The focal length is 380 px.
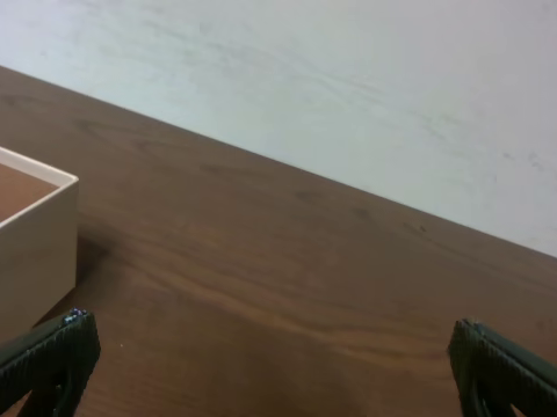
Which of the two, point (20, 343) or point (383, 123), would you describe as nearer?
point (20, 343)

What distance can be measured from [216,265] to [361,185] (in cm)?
33.2

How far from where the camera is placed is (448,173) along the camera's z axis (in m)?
0.587

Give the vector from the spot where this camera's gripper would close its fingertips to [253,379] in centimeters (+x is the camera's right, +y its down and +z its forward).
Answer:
(-1.6, 9.1, 18.0)

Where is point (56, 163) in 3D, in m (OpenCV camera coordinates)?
(-0.257, -0.052, 0.427)

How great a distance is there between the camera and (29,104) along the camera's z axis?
52.6 centimetres

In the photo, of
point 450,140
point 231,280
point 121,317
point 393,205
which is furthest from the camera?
point 393,205

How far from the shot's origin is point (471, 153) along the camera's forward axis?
1.865 ft

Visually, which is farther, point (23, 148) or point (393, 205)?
point (393, 205)

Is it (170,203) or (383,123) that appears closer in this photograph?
(170,203)

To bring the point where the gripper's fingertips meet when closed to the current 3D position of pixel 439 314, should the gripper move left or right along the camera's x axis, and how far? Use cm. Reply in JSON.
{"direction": "right", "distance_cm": 17.5}

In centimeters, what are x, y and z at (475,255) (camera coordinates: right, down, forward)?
(28.4, 6.8, 54.7)

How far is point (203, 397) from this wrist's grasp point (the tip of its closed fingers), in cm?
18.9

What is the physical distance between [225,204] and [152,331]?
0.207 metres

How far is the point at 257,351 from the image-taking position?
0.974ft

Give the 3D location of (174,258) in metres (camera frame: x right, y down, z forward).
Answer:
(-0.099, 0.048, 0.356)

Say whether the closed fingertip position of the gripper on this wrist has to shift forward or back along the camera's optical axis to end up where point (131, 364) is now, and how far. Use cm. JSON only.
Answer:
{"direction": "forward", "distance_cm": 16.1}

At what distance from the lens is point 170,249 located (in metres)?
0.365

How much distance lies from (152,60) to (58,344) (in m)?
0.573

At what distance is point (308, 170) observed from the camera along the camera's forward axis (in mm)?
619

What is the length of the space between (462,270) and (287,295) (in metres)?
0.274

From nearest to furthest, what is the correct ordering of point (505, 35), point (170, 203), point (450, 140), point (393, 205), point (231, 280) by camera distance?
point (231, 280) < point (170, 203) < point (505, 35) < point (450, 140) < point (393, 205)

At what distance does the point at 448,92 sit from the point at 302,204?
10.31 inches

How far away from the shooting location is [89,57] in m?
0.584

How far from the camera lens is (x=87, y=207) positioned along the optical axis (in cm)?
37.9

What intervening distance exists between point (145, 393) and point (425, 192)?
508mm

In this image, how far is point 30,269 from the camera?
0.228m
